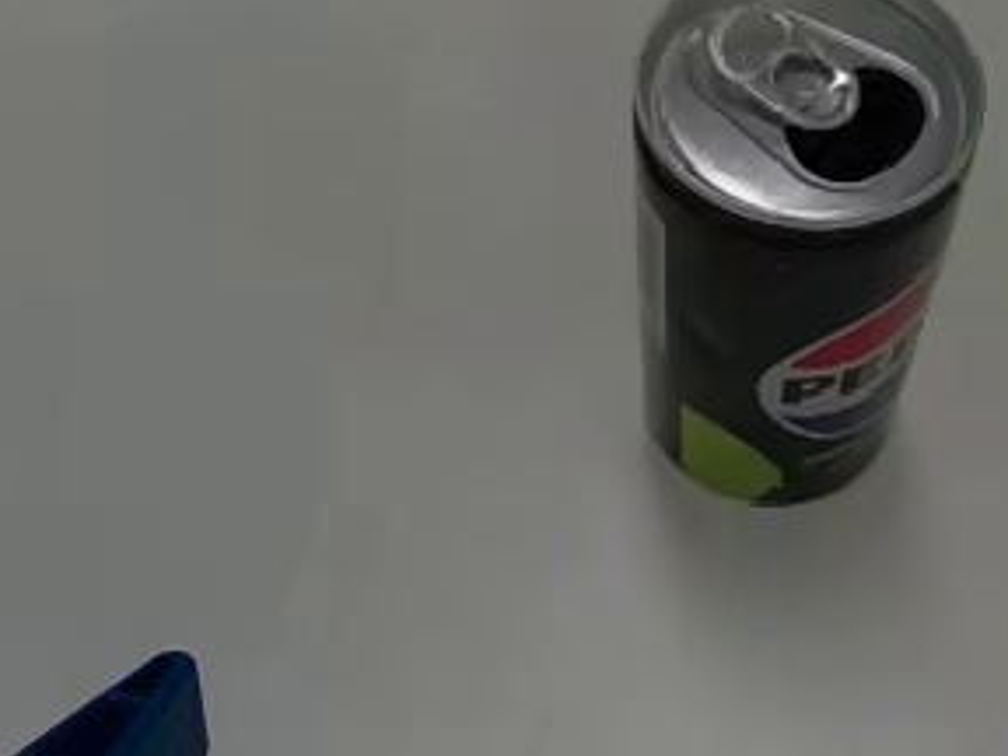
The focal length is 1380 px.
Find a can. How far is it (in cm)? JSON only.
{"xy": [799, 166], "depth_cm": 19.6}
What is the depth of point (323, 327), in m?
0.287
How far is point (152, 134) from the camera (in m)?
0.311
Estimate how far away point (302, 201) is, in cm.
30.3
